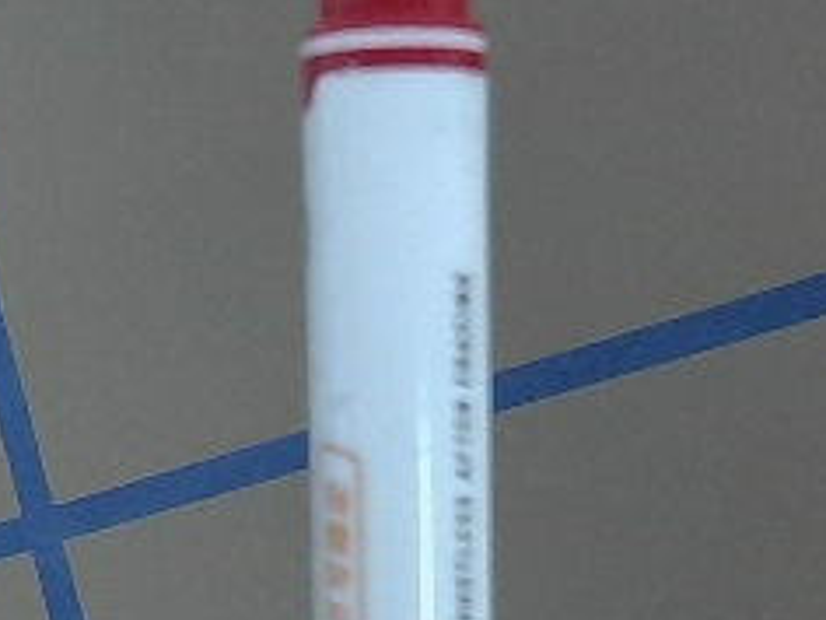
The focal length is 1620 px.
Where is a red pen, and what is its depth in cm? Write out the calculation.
Pixel: (400, 590)
Edges: (314, 593), (492, 591)
Size in the image = sqrt((492 - 314)^2 + (593 - 591)^2) = 178 px
Real size ≈ 1.4 cm
Distance from the camera = focal length * real size / size in the image = 1620 * 1.4 / 178 = 12.7 cm
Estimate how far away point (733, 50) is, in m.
0.404
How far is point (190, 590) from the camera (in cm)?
44.6
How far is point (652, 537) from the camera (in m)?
0.410
